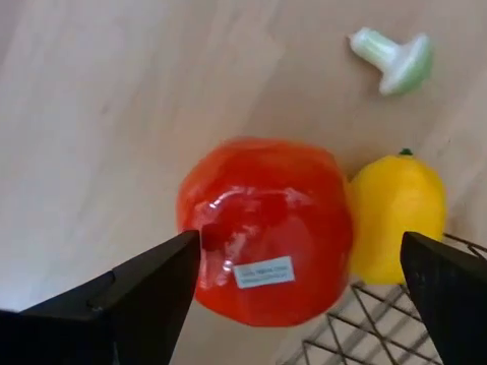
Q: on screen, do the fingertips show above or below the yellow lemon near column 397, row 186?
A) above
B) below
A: B)
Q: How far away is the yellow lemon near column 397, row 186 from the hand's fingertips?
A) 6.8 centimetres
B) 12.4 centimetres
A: A)
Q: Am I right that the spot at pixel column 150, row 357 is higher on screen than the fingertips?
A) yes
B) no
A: B)
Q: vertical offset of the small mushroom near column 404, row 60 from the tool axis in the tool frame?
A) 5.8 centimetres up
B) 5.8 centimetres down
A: A)
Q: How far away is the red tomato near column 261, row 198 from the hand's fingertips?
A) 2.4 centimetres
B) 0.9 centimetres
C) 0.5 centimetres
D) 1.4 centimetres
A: A)
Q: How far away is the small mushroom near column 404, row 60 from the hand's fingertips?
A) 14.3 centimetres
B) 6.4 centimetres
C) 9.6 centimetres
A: C)
